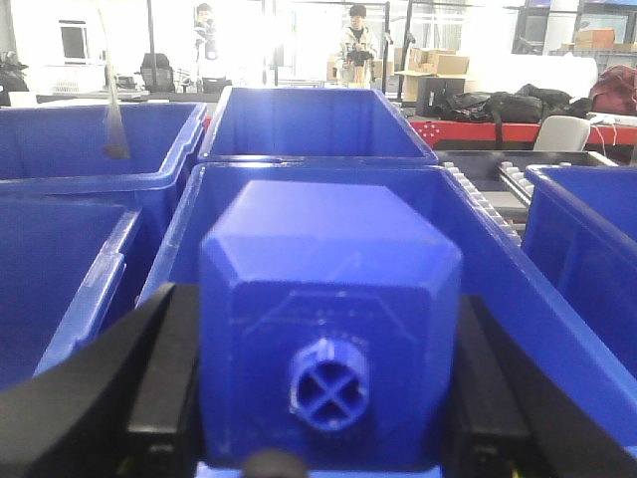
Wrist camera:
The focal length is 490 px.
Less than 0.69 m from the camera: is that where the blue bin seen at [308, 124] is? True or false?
false
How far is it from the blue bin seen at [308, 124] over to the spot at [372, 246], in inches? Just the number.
40.3
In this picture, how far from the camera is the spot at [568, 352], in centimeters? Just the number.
38.9
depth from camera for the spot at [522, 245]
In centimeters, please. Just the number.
69.0
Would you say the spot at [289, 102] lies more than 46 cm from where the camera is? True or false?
true
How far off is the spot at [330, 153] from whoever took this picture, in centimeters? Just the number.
110.8
